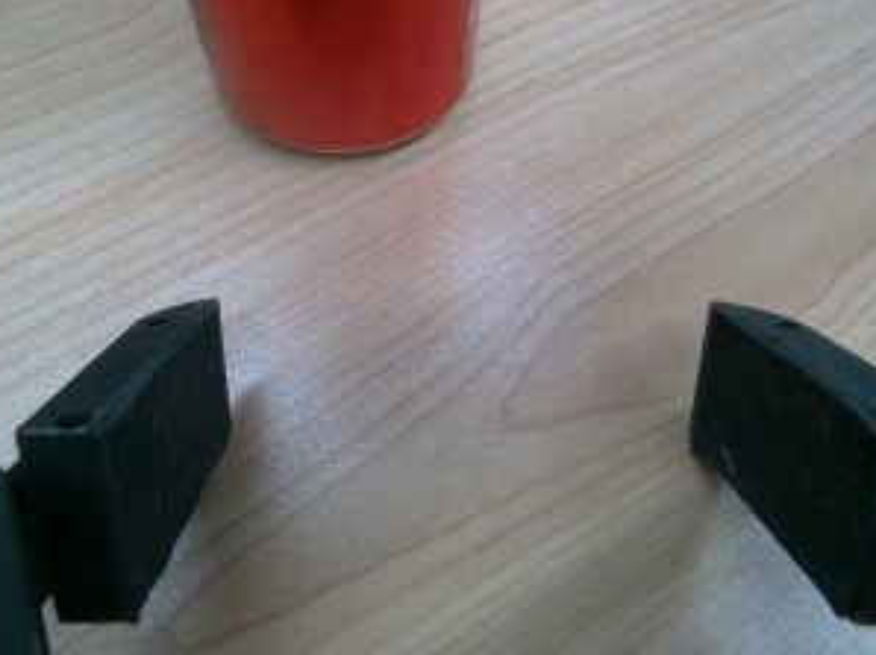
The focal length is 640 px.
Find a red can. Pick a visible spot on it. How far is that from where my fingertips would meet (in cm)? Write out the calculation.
Where the fingertips would meet: pixel (454, 345), depth ≈ 11.4 cm
Red can: pixel (336, 27), depth ≈ 10.7 cm
Forward = object depth - fingertip depth = 10.7 - 11.4 = -0.7 cm
Right of the fingertips ≈ -2.0 cm
Down from the fingertips ≈ -5.4 cm
Total distance = sqrt(forward^2 + right^2 + down^2) = sqrt((-0.7)^2 + (-2.0)^2 + (-5.4)^2) = 5.8 cm
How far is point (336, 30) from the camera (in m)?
0.107
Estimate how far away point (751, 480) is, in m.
0.079
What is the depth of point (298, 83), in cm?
11.6
